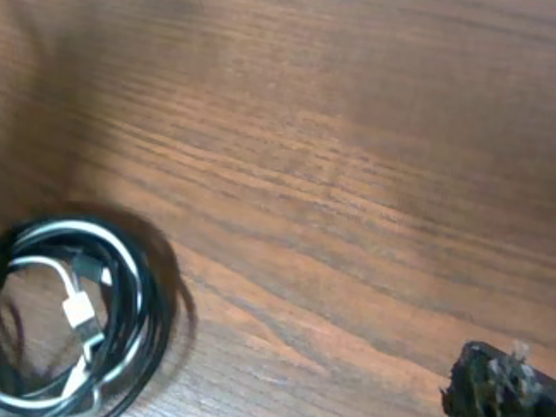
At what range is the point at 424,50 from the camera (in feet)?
1.036

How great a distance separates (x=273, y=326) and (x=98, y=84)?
0.182 meters

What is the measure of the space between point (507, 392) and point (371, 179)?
21.6cm

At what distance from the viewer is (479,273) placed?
0.928ft

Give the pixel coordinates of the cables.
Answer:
(83,330)

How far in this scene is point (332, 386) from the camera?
276mm

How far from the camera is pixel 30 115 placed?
0.335m

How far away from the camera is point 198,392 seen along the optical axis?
0.922 feet

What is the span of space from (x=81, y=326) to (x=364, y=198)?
160mm

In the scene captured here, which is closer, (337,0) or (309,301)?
(309,301)

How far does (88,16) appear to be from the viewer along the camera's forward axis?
1.146 feet

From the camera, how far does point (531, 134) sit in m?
0.298

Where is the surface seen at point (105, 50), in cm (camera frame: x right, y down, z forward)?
(-11.0, -10.1, 34.1)

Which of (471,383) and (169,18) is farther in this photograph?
(169,18)

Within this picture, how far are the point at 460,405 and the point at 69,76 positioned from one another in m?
0.311

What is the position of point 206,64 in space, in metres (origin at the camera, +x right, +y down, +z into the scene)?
(-0.043, -0.086, 0.329)

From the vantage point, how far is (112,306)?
0.277 metres

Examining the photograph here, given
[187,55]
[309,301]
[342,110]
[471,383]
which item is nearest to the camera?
[471,383]
